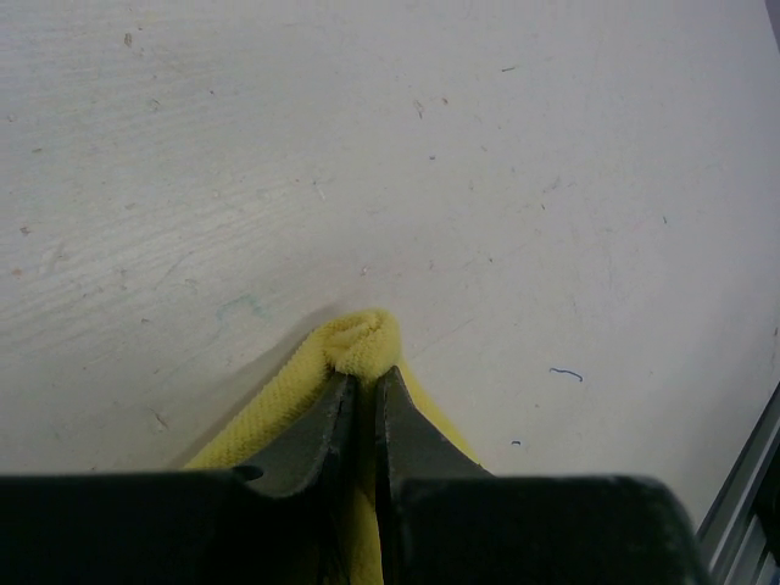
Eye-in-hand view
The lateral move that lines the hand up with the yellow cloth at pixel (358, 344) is 0.4 centimeters to the left.
